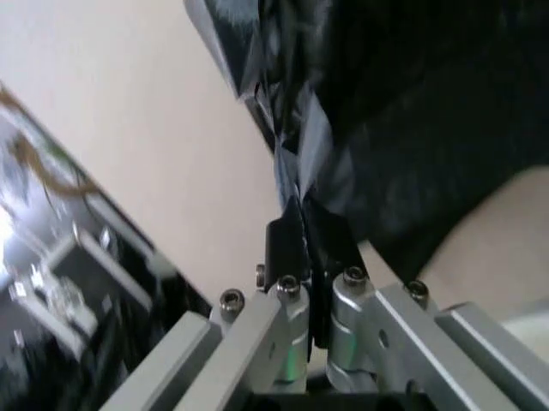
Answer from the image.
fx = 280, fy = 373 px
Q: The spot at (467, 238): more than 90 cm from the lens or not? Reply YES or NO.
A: NO
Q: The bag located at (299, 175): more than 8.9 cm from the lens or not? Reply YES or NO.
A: YES
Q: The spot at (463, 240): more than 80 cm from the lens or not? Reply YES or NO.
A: NO
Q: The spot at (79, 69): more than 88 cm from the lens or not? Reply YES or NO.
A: NO
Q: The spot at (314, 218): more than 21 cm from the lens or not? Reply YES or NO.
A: NO
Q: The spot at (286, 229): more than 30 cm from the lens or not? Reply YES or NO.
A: NO
